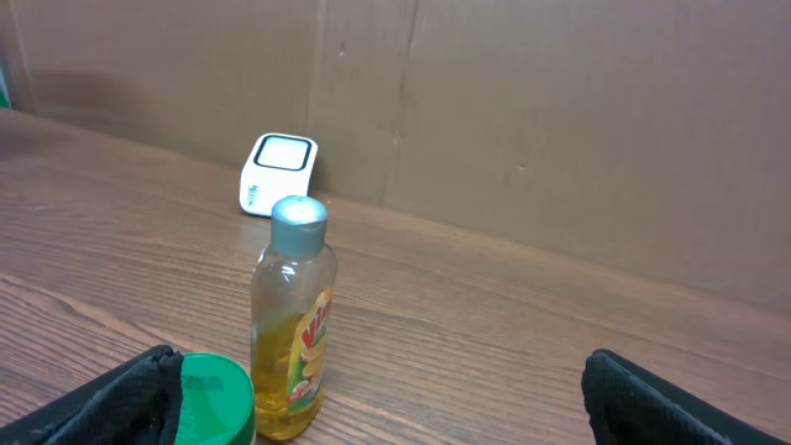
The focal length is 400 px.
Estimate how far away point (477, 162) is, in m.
0.595
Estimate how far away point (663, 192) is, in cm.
54.1
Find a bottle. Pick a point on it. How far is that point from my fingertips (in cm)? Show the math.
Where the fingertips would meet: pixel (390, 367), depth ~ 9.5 cm
Bottle: pixel (298, 263), depth ~ 22.4 cm
Forward = object depth - fingertip depth = 22.4 - 9.5 = 12.9 cm
Right of the fingertips ~ -5.2 cm
Down from the fingertips ~ -1.1 cm
Distance = sqrt(forward**2 + right**2 + down**2) = sqrt(12.9**2 + (-5.2)**2 + (-1.1)**2) = 14.0 cm
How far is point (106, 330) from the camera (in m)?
0.329
